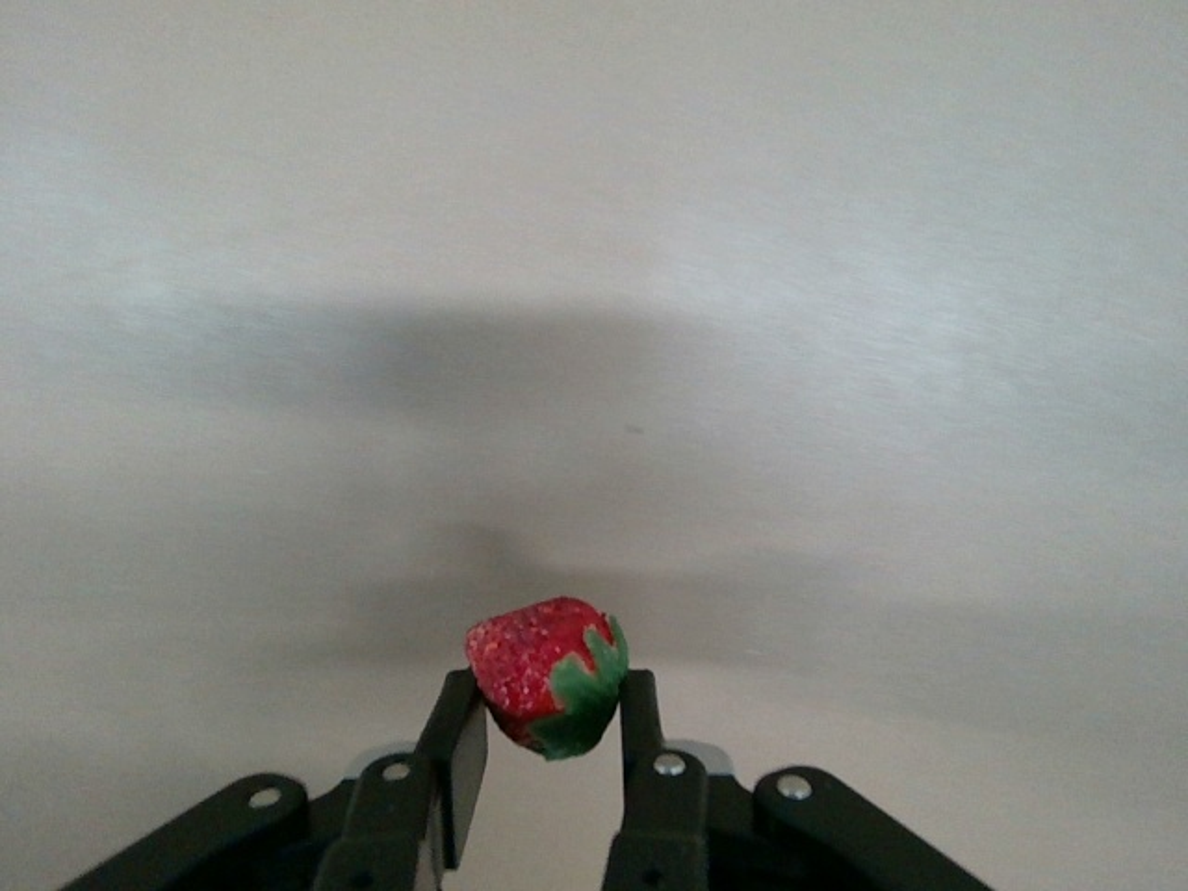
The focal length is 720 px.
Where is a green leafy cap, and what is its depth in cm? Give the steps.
Pixel: (587, 706)
Edges: (548, 760), (617, 622)
Size in pixels = √((617 − 548)² + (760 − 622)²) = 154 px
Real size ≈ 3.1 cm
Depth = focal length × real size ÷ size in pixels = 720 × 3.1 ÷ 154 = 14.5 cm
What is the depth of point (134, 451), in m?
0.240
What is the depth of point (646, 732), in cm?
13.1
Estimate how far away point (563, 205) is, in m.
0.213
